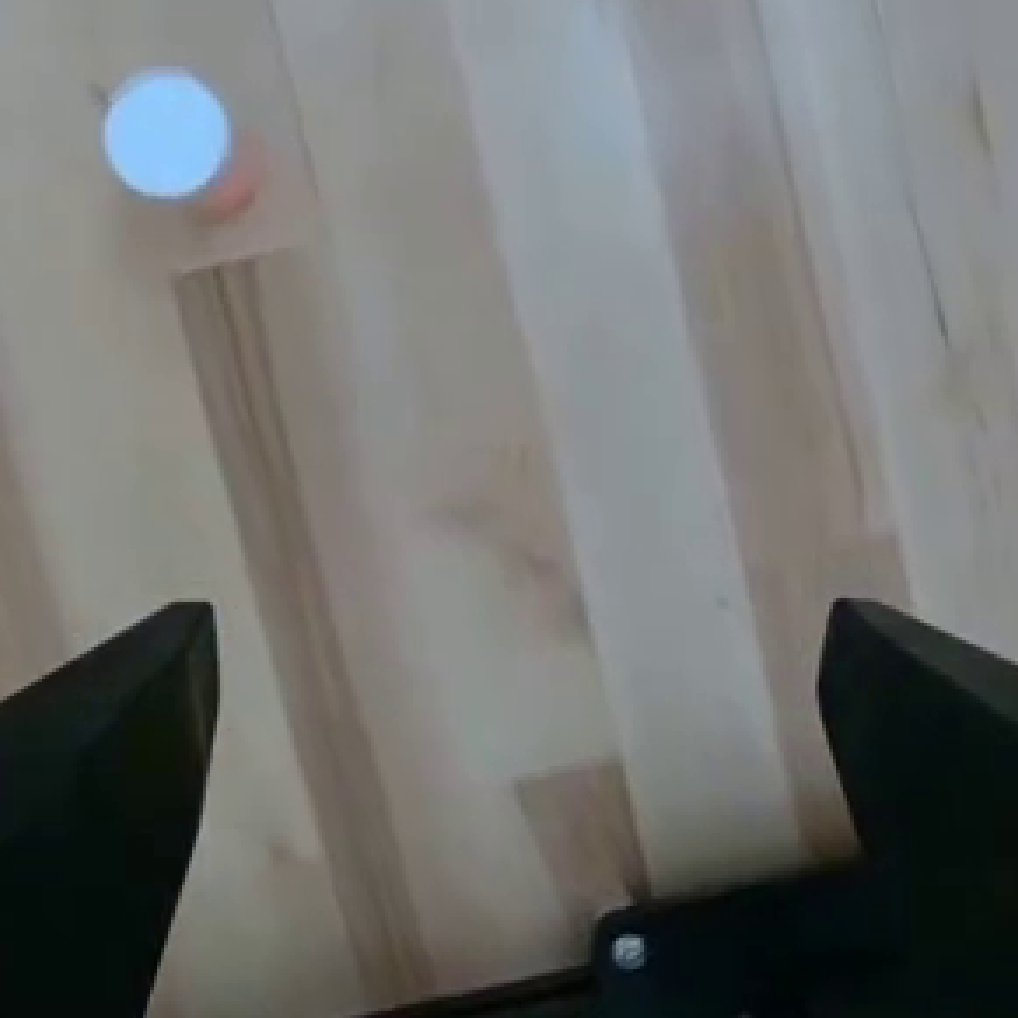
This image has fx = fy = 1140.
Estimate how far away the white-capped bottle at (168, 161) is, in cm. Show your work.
Actual size ≈ 2.5 cm
Edge pixels: (138, 192), (222, 108)
Size in pixels = √((222 − 138)² + (192 − 108)²) = 119 px
Depth = focal length × actual size ÷ size in pixels = 1140 × 2.5 ÷ 119 = 23.9 cm
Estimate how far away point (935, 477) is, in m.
0.310
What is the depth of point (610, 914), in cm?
30.0
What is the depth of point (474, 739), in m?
0.319
